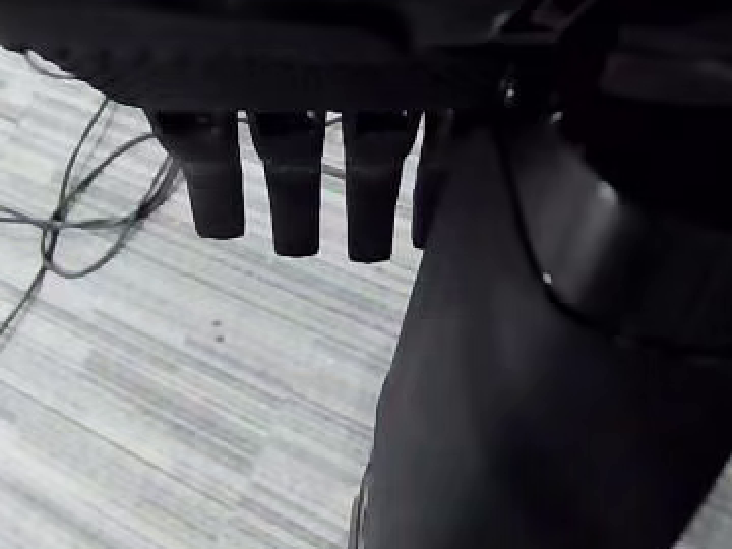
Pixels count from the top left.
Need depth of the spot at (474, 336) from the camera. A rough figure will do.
Approximately 8 centimeters.
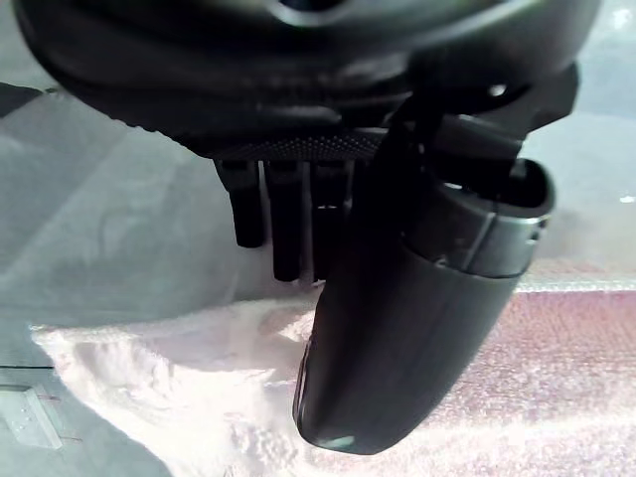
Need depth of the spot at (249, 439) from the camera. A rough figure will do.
Approximately 13 centimeters.
